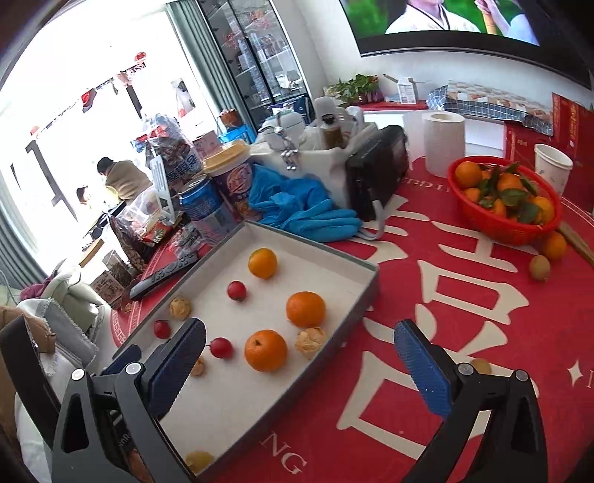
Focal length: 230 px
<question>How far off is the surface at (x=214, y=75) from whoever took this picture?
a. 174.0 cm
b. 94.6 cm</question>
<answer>a.</answer>
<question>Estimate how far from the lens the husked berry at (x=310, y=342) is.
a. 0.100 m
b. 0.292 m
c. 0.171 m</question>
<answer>c.</answer>
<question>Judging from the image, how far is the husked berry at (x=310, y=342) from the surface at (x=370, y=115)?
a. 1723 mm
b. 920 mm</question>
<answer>a.</answer>
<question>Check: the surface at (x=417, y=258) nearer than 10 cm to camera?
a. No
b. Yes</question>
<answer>a.</answer>
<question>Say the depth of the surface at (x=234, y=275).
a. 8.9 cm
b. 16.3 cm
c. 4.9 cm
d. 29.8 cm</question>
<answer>d.</answer>
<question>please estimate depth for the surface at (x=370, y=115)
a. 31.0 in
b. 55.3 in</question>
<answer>b.</answer>
